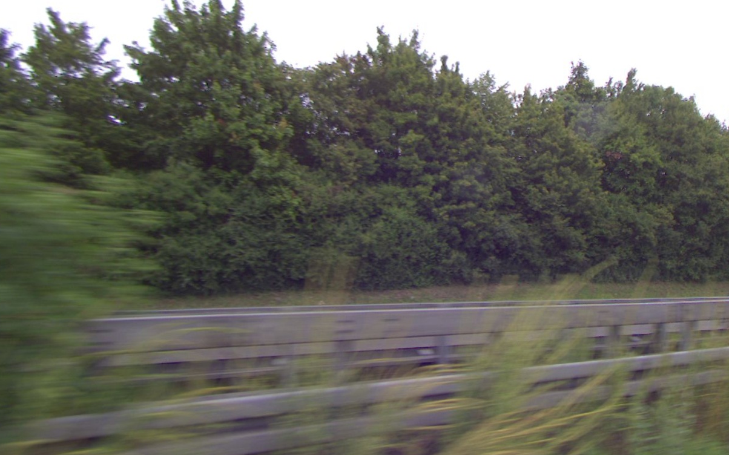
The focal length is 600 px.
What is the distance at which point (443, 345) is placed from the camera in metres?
5.07

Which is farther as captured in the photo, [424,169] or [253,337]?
[424,169]

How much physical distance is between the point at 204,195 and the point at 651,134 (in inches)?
1177

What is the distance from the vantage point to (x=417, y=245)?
1170 inches

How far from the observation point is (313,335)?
3.13 meters

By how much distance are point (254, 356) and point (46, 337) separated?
2.17 metres

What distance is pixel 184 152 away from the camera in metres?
26.2

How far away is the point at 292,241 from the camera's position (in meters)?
27.2

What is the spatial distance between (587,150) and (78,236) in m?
34.8

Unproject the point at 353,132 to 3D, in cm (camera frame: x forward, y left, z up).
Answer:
(3106, 49, 462)

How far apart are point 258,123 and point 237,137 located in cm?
113

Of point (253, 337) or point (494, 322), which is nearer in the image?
point (253, 337)

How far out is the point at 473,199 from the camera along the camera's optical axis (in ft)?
101

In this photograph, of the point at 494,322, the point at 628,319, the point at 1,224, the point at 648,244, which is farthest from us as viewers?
the point at 648,244

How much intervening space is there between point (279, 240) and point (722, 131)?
1799 inches

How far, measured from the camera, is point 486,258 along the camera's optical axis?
102 feet

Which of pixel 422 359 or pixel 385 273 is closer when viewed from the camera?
pixel 422 359

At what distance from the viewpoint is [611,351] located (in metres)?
4.29

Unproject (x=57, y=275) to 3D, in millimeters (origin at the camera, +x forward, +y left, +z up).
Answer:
(3302, 1567, -245)

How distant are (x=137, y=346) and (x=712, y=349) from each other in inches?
164

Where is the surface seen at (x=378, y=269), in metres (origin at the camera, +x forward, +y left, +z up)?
(28.89, -0.73, -1.96)

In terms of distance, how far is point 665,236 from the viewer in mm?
36800

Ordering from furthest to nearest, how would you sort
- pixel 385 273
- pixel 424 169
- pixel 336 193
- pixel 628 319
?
pixel 424 169 > pixel 385 273 > pixel 336 193 > pixel 628 319
